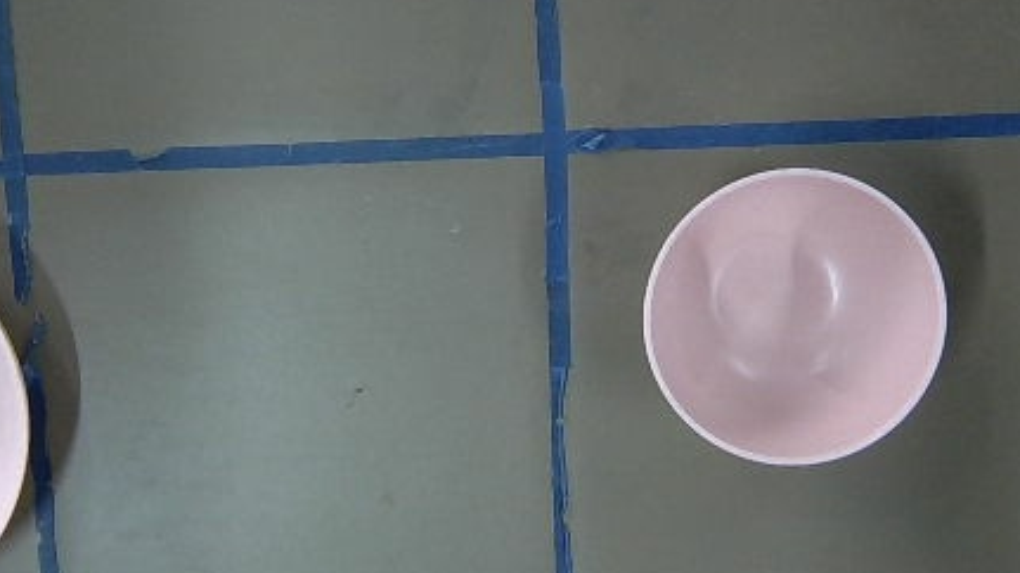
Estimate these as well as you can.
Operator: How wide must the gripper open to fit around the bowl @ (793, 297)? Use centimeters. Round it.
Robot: 12 centimeters
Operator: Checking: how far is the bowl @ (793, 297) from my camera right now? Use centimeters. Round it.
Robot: 48 centimeters
